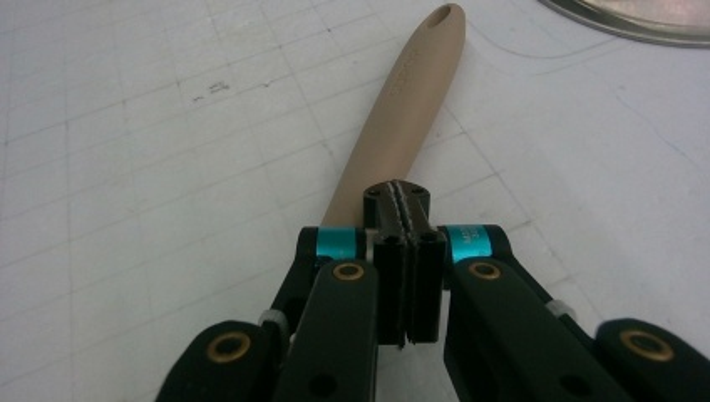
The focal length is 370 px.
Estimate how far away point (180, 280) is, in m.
0.114
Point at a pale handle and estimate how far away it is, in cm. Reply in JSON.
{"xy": [407, 104], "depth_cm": 10.3}
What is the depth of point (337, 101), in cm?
14.4
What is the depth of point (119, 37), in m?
0.175
